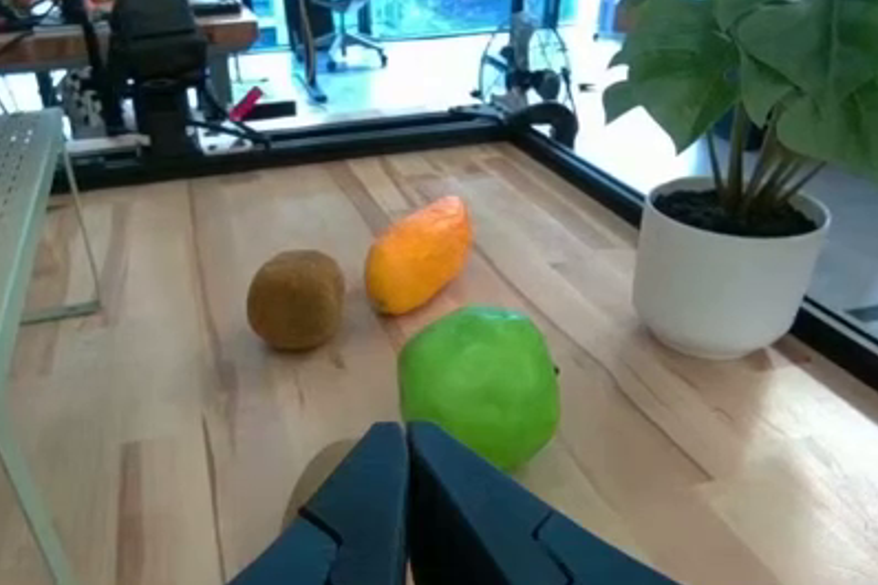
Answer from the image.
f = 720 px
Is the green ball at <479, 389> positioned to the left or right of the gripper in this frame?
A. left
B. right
B.
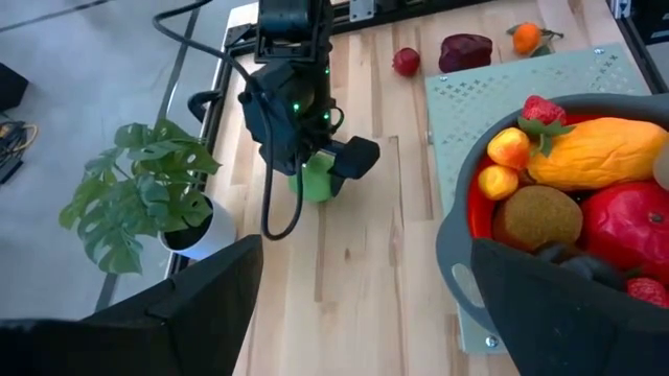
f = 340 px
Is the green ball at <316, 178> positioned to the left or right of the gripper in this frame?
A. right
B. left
B.
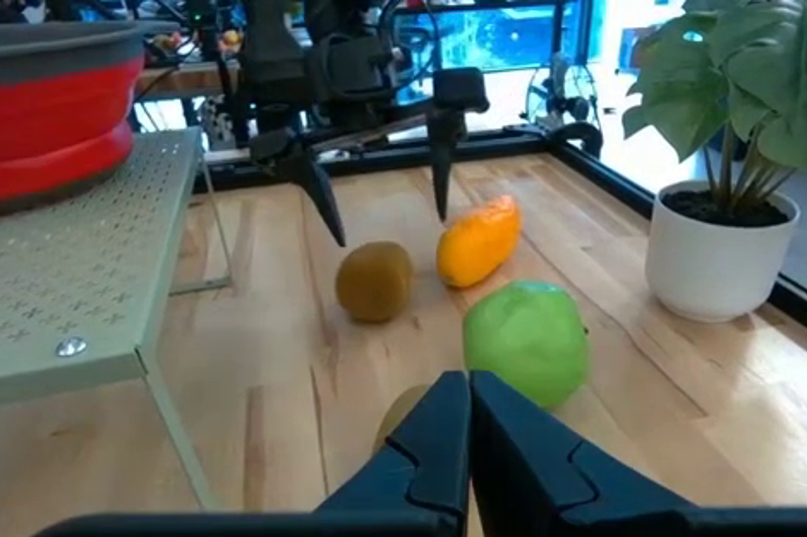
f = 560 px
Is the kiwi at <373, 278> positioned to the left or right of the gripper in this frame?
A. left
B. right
A.
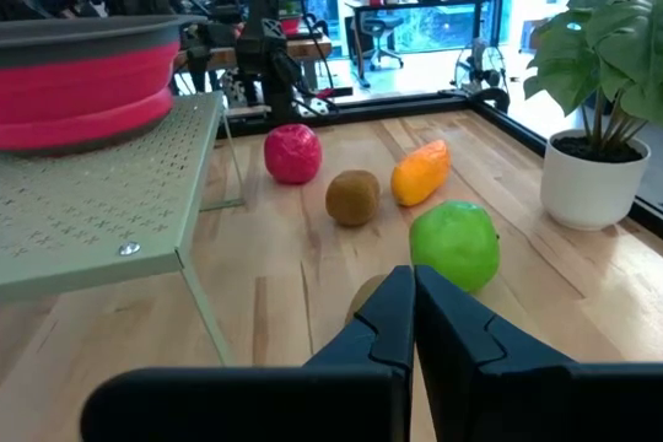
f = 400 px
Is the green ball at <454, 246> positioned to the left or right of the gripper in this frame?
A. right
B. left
A.
